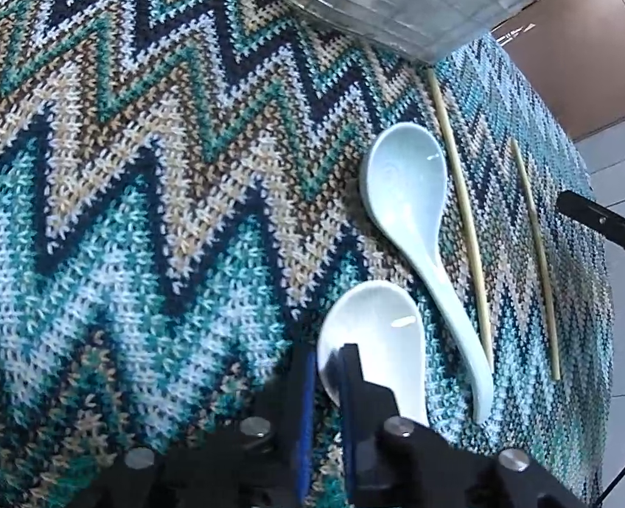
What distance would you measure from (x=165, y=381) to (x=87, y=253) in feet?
0.140

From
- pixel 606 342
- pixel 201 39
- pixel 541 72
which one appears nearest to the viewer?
pixel 201 39

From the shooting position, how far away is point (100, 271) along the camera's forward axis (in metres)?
0.094

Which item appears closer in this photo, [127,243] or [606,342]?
[127,243]

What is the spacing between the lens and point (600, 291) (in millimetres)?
317

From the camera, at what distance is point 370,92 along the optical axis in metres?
0.180

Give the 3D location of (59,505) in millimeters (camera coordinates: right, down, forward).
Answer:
(-71, 68, 67)

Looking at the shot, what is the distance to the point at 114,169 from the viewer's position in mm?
103

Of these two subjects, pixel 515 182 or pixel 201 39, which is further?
pixel 515 182

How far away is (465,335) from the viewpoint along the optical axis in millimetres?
154

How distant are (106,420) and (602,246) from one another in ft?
1.651

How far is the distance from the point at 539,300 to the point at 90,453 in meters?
0.270

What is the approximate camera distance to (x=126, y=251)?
99 millimetres

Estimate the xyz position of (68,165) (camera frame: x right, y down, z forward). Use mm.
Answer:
(-74, -27, 94)

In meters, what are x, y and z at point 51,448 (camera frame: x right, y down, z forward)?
(-0.071, 0.052, 0.072)

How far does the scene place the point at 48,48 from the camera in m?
0.094

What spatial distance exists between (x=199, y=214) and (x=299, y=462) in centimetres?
7.9

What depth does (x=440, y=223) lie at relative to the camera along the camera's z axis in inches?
7.14

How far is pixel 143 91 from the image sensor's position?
4.47 inches

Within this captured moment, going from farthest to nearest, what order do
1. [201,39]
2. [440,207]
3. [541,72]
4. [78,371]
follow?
1. [541,72]
2. [440,207]
3. [201,39]
4. [78,371]

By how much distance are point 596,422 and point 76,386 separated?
398mm

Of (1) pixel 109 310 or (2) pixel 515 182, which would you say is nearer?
(1) pixel 109 310

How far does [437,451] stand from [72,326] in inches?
3.81
